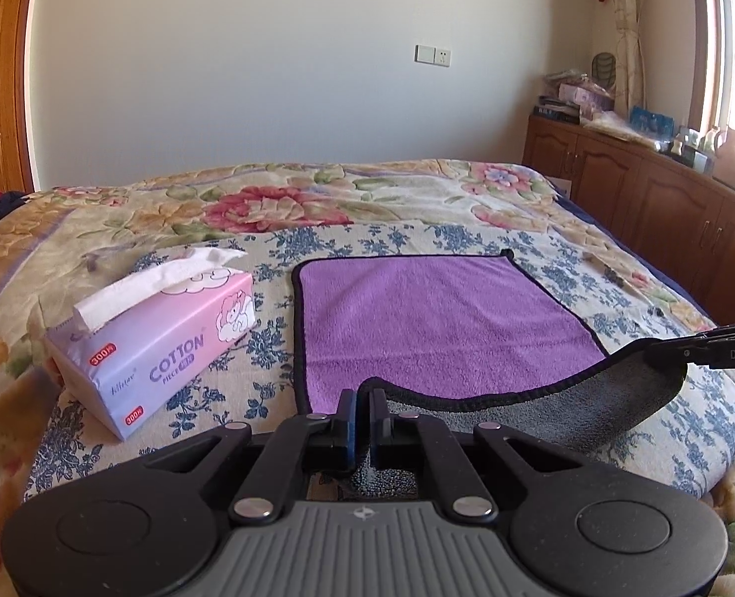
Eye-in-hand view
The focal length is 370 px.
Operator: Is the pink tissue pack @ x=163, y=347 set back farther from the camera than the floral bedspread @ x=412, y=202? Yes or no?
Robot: no
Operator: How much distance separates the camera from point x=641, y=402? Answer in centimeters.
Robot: 19.9 centimeters
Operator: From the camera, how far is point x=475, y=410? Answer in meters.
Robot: 0.203 meters
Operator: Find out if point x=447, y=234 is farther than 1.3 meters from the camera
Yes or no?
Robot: no
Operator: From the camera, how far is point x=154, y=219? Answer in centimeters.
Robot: 58.8 centimeters
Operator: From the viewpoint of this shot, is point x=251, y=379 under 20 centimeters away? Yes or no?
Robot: no
